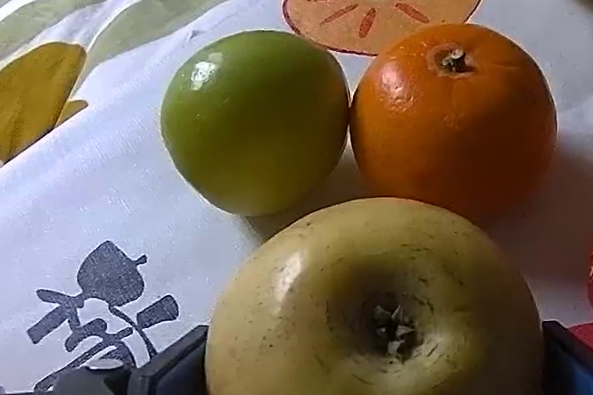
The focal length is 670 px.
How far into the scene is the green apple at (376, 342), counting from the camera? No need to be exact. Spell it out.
One hundred eleven millimetres
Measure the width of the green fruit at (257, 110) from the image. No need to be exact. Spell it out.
Fifty-two millimetres
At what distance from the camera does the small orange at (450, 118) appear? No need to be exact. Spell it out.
One hundred sixty-seven millimetres
